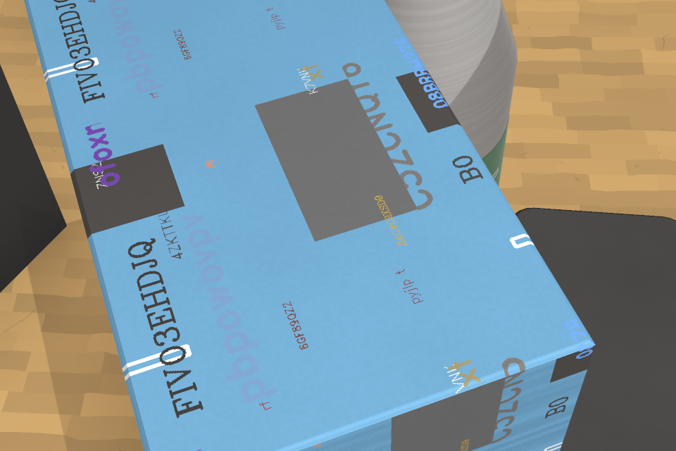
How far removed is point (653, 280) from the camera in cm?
39.3

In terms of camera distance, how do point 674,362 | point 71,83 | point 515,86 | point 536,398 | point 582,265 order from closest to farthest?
point 536,398 < point 71,83 < point 674,362 < point 582,265 < point 515,86

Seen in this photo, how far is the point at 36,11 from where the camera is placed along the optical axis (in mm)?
181

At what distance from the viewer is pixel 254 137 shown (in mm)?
161

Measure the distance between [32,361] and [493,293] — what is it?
0.289m

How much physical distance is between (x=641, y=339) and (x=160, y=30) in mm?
260

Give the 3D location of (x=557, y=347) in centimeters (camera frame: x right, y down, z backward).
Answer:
(3.0, 1.7, -13.5)

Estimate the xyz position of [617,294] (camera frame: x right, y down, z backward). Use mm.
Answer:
(110, 27, -389)

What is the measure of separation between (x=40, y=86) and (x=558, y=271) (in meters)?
0.263

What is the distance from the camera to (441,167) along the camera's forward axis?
156 millimetres

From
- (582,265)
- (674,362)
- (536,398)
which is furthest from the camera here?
(582,265)

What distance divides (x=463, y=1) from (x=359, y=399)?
0.150 metres

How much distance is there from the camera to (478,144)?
0.286 m

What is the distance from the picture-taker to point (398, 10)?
254mm

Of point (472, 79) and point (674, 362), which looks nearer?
point (472, 79)

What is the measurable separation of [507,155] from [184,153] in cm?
30.4

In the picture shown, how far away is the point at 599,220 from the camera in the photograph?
41.1 centimetres

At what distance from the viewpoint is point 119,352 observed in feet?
0.452

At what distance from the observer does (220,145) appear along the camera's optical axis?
0.525 ft

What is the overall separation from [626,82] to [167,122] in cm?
35.3

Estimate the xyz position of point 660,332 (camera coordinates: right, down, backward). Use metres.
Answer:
(0.123, 0.041, -0.378)

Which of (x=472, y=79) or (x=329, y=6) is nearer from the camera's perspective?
(x=329, y=6)
